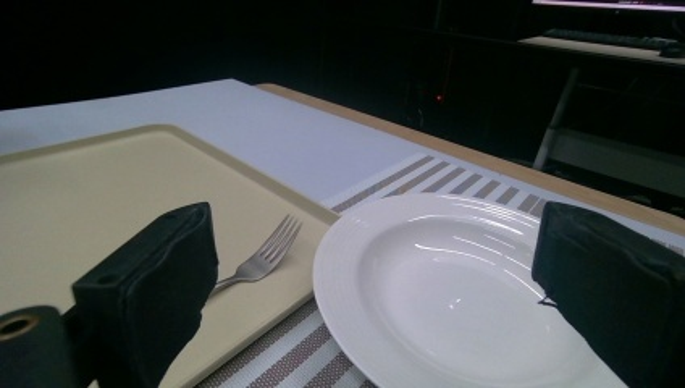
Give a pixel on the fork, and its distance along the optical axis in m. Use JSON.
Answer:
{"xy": [259, 259], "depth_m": 0.277}

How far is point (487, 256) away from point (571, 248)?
8.83 inches

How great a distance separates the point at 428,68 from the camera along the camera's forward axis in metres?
1.867

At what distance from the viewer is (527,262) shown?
27.3 cm

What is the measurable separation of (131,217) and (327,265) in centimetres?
19.8

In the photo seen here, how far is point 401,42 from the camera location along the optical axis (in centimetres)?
168.6

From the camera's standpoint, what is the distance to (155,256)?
2.52 inches

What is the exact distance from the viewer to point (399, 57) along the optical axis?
1.715 metres

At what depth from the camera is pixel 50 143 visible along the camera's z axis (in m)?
0.439

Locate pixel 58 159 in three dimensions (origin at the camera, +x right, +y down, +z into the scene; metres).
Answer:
(-0.324, -0.039, 0.399)

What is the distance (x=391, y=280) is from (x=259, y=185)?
0.186 metres

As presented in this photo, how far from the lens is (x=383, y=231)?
28.2 centimetres

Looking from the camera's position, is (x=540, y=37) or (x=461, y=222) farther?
(x=540, y=37)

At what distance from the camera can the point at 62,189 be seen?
1.138 feet

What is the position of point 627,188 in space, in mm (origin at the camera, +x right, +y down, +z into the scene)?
(1195, -22, 1457)

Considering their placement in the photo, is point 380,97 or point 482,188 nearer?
point 482,188

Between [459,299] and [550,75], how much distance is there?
1.673 metres

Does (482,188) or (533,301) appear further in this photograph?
(482,188)

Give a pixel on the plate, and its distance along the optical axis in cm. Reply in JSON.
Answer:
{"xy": [453, 299], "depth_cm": 25.3}
